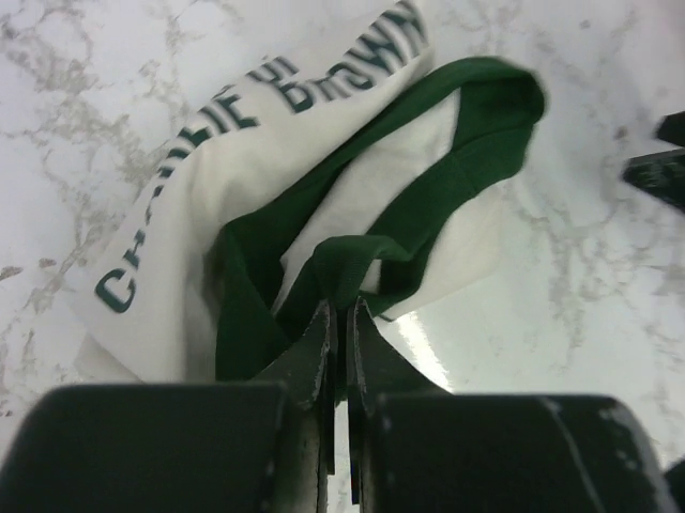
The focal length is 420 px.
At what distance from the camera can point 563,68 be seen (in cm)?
29.7

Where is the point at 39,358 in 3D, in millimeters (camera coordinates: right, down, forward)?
(-174, 56, 233)

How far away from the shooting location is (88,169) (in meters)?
0.243

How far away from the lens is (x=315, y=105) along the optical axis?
184 millimetres

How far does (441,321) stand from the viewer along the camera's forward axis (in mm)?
271

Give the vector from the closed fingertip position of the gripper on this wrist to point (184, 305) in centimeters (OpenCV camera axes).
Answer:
(-5.6, -0.2, -0.2)

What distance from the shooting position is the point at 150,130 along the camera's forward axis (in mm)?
249

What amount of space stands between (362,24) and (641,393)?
303 millimetres

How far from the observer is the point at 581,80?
0.299 meters

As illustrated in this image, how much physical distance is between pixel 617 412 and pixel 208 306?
152mm

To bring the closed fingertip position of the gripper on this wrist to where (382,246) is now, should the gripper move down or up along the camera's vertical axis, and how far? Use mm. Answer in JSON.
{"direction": "up", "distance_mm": 23}

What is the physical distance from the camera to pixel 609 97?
0.990 feet

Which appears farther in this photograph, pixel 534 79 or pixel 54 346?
pixel 54 346

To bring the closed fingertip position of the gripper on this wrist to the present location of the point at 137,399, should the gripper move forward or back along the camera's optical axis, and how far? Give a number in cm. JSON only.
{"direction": "back", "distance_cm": 11.6}

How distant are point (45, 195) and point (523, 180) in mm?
299

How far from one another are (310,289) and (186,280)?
0.046 meters

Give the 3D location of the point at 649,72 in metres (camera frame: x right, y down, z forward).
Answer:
(0.224, -0.139, 0.309)

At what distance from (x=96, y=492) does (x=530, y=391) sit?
294 mm

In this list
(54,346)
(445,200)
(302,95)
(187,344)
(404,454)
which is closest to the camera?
(404,454)

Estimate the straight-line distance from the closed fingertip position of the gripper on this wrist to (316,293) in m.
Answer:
0.017

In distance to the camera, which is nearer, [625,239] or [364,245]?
[364,245]

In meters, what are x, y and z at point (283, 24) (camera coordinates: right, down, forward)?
(-0.042, -0.151, 0.266)

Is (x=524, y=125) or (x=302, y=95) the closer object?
(x=302, y=95)

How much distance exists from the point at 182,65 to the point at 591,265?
0.987ft

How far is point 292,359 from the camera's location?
91mm

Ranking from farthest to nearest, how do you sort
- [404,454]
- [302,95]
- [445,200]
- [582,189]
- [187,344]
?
[582,189] → [445,200] → [302,95] → [187,344] → [404,454]

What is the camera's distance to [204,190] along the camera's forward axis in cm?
15.7
